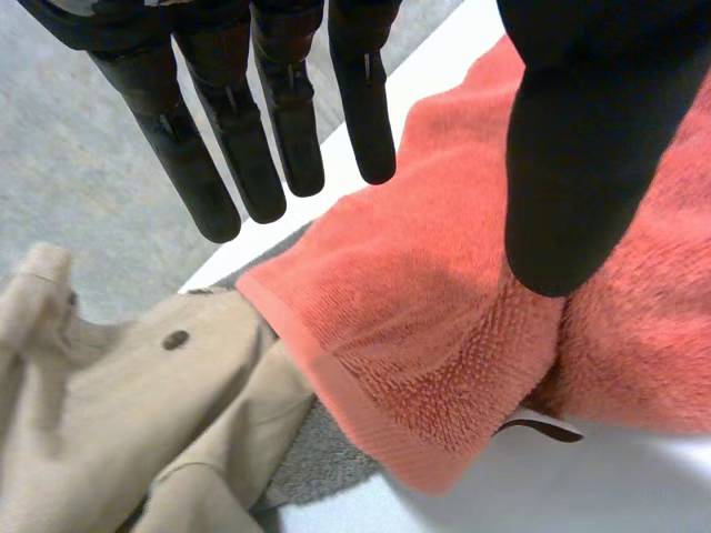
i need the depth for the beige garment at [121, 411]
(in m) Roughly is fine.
0.21
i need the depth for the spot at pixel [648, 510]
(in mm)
127
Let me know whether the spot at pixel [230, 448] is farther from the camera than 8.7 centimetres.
yes
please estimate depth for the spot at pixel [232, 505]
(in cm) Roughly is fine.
17
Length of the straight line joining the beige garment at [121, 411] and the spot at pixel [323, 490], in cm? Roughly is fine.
10
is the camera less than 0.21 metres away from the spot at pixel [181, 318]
no
